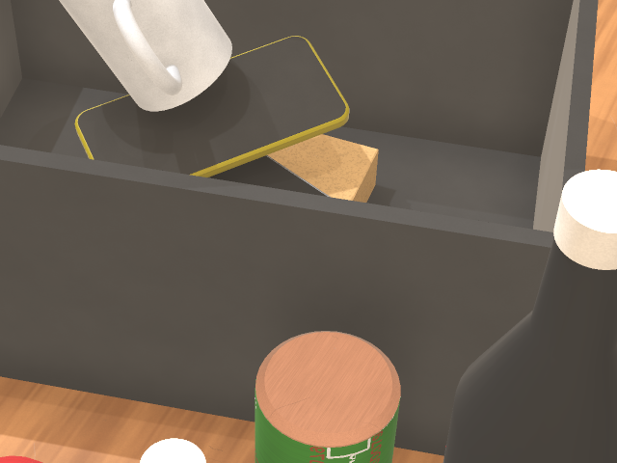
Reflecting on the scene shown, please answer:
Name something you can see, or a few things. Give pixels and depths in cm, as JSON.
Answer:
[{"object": "phone", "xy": [224, 116], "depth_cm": 80.5}]

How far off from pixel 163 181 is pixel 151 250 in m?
0.046

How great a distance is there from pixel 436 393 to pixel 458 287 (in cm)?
8.1

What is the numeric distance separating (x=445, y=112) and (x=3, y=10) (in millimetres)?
297

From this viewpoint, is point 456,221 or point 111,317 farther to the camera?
point 111,317

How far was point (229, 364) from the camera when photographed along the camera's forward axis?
0.714 metres

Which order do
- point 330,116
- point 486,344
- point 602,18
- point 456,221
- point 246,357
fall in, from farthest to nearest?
point 602,18 > point 330,116 > point 246,357 > point 486,344 > point 456,221

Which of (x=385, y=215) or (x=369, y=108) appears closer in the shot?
(x=385, y=215)

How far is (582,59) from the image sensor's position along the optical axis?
27.79 inches

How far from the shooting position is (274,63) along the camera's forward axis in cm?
82.7

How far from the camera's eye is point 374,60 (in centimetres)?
87.2

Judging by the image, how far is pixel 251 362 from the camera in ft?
2.328

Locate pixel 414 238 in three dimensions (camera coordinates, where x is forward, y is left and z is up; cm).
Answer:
(62.2, -4.8, -0.3)

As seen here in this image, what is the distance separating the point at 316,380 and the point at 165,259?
0.346 feet

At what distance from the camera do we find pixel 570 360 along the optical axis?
0.476m

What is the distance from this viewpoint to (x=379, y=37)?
2.815 ft

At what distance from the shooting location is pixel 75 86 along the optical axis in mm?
938

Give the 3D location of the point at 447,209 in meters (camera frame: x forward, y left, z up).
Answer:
(0.863, -0.089, 0.014)
